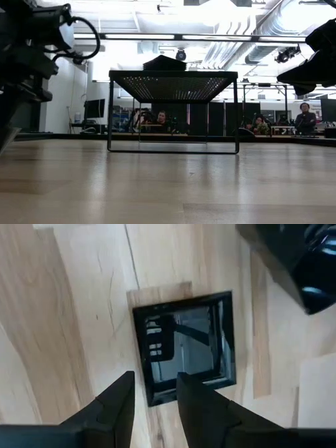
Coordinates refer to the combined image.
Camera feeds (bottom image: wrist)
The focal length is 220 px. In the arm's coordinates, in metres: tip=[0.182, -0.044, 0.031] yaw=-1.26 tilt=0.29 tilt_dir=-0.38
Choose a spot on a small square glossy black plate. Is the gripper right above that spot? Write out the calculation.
Small square glossy black plate: at (193, 344)
Where the gripper would land: (145, 367)
Gap right in the picture ~ 0.034 m
Gap up in the picture ~ 0.015 m
Picture right, in the arm's axes = (cos(yaw), sin(yaw)) = (cos(-1.26), sin(-1.26)) = (0.306, -0.952)
Picture up, in the arm's axes = (-sin(yaw), cos(yaw)) = (0.952, 0.306)
Move = gap right * picture right + gap up * picture up = 0.034 * (0.306, -0.952) + 0.015 * (0.952, 0.306) = (0.025, -0.028) m
Goal = tip + move = (0.182, -0.044) + (0.025, -0.028) = (0.207, -0.072) m
Length of the move = sqrt(0.025**2 + (-0.028)**2) = 0.038 m
Lined up (within 0.02 m)? 0.038 >= 0.02, so no
